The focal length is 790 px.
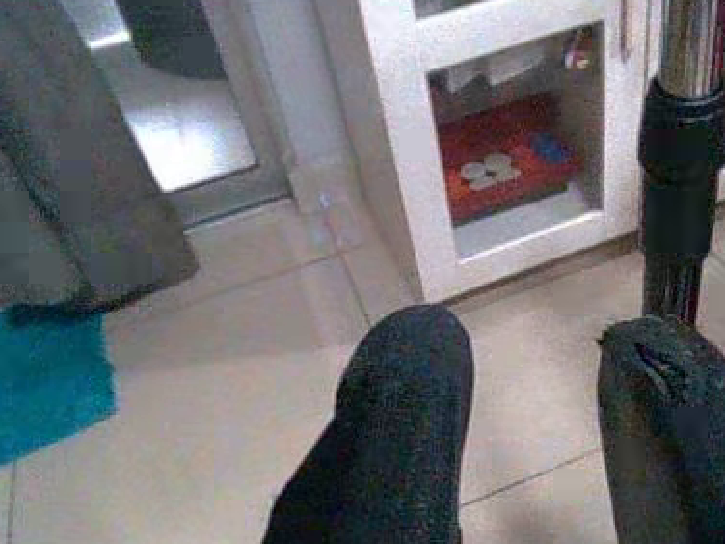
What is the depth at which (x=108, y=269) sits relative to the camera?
1.248 metres

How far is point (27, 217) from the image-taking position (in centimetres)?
113.3

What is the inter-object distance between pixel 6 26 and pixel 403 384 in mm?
1063

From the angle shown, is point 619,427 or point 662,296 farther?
point 662,296

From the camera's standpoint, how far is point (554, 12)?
2.945 feet

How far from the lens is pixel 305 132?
1.329m

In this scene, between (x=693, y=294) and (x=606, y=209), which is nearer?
(x=693, y=294)

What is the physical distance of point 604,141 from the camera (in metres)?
1.032

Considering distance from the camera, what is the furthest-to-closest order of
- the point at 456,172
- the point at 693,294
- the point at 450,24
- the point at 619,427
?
the point at 456,172
the point at 450,24
the point at 693,294
the point at 619,427

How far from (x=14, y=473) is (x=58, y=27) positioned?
0.605 meters

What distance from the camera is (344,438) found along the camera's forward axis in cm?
7.3

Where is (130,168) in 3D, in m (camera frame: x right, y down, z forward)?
(-0.327, -0.147, 1.175)

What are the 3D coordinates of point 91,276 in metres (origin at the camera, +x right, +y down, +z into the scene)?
(-0.402, 0.008, 1.241)

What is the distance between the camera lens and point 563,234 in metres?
1.158

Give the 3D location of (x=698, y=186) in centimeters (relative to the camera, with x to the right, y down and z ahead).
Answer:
(12.7, -3.3, 28.4)

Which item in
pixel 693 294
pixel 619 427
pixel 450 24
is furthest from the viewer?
pixel 450 24

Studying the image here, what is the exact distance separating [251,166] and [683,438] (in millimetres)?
1398

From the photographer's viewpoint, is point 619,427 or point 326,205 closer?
point 619,427

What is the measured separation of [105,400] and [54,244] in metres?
0.238

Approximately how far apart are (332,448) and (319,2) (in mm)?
1056

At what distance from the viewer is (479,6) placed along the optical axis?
874 millimetres

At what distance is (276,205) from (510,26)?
654mm

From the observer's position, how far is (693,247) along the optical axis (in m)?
0.303
